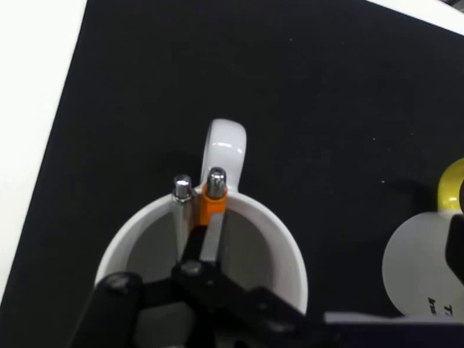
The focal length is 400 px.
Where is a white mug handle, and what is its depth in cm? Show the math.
Pixel: (224, 154)
Edges: (204, 150), (244, 158)
Size in pixels = sqrt((244 - 204)**2 + (158 - 150)**2) = 41 px
Actual size ~ 1.9 cm
Depth = focal length * actual size / size in pixels = 400 * 1.9 / 41 = 18.5 cm
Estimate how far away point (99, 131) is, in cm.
25.5
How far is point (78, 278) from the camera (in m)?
0.249
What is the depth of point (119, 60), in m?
0.258
